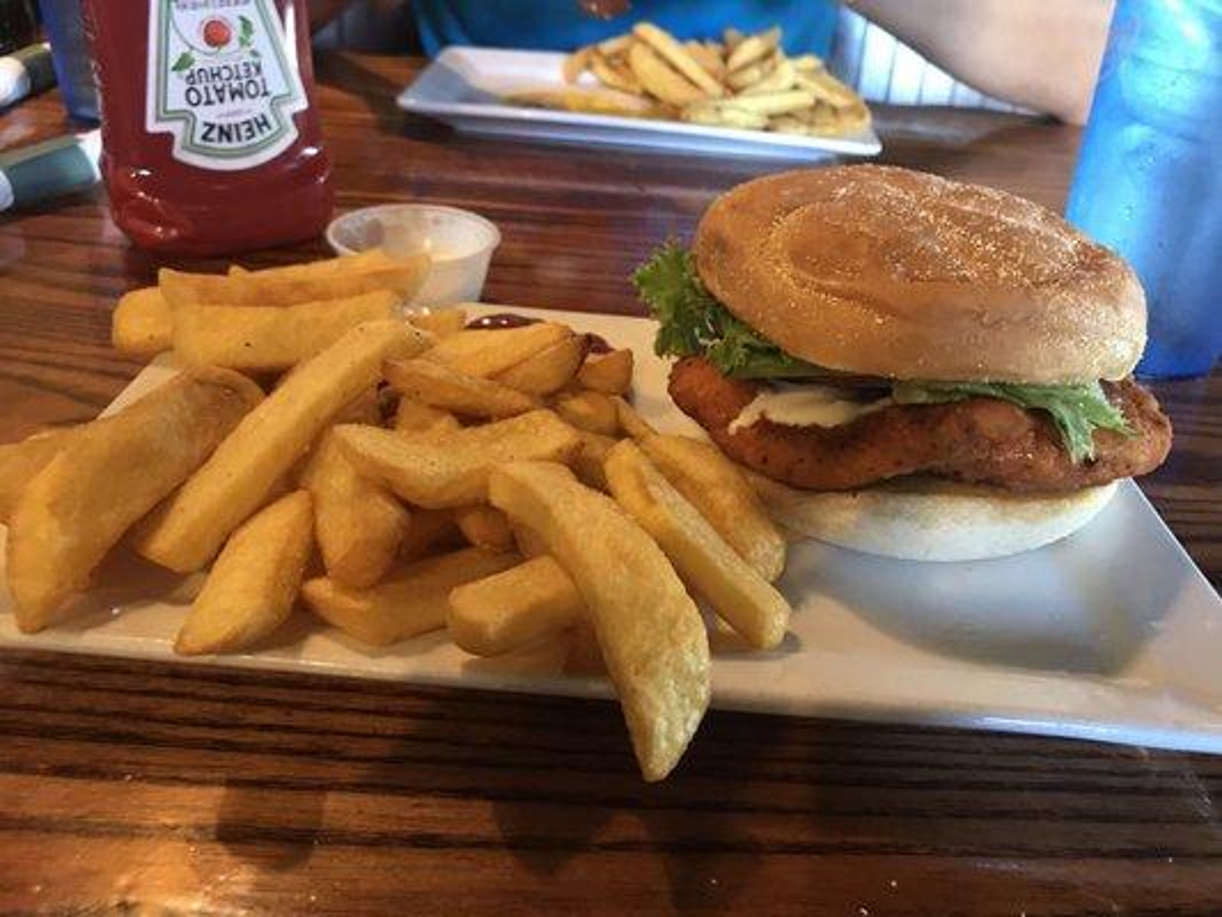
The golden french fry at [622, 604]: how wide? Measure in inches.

~0.8 in

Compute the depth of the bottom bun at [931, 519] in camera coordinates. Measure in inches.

~17.6 in

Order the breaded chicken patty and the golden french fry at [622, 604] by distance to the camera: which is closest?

The golden french fry

